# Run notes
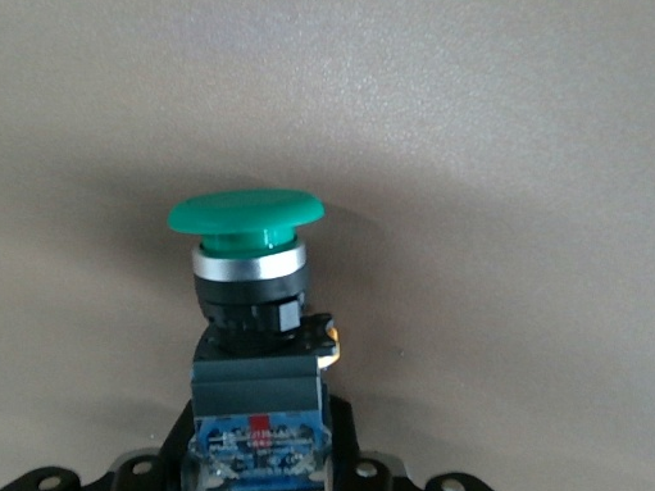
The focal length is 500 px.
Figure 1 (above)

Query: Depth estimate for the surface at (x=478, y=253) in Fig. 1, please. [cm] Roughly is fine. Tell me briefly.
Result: 14cm or so.
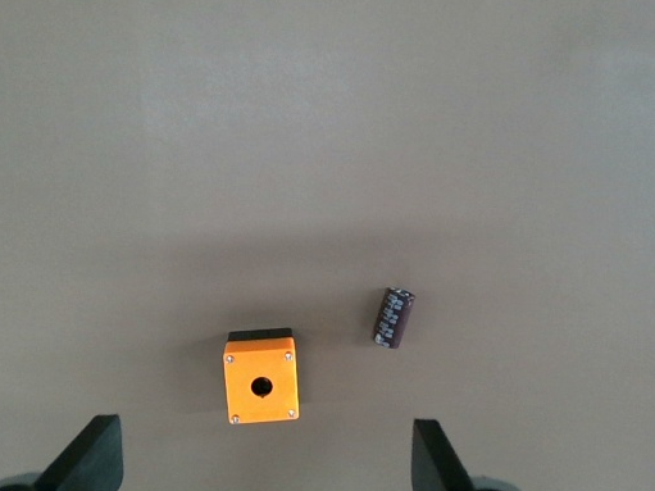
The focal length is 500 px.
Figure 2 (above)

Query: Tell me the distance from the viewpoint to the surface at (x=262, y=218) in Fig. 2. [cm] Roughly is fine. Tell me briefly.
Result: Looks like 53cm.
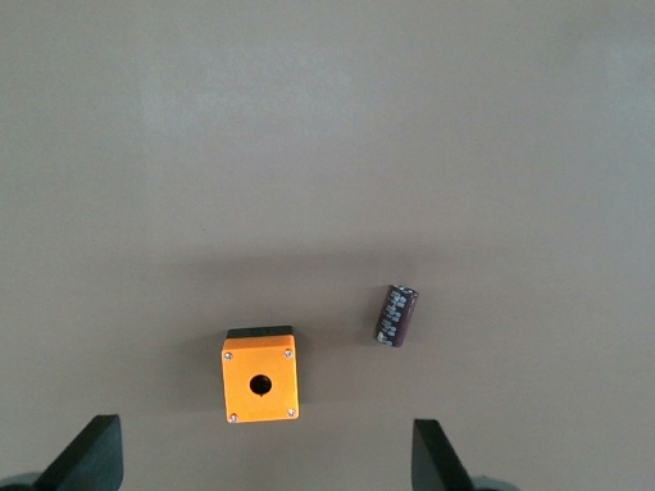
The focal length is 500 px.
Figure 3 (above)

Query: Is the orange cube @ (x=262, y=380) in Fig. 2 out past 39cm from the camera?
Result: Yes
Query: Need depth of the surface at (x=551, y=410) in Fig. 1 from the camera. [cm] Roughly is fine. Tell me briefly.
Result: Somewhere near 15cm.
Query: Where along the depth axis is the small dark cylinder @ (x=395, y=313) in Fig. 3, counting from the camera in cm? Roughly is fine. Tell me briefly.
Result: 53cm from the camera.
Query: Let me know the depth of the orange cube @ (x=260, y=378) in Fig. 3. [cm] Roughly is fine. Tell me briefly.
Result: Roughly 50cm.
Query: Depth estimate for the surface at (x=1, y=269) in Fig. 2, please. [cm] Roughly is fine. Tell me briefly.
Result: It's roughly 51cm from the lens.
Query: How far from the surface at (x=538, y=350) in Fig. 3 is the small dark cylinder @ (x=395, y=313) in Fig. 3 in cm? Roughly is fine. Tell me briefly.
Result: They're about 18cm apart.
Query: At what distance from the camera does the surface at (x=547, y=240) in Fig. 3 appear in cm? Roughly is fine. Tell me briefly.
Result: Close to 56cm.
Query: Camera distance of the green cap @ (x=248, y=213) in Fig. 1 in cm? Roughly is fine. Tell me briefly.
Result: I'd estimate 11cm.
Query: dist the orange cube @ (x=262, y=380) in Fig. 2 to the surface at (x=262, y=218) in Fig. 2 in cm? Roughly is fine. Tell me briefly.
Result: Approximately 17cm.
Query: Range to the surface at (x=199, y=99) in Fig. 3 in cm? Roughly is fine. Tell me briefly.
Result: I'd estimate 49cm.
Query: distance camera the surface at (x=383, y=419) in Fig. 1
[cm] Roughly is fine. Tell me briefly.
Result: Looks like 15cm.
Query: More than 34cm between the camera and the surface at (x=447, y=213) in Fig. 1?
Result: No
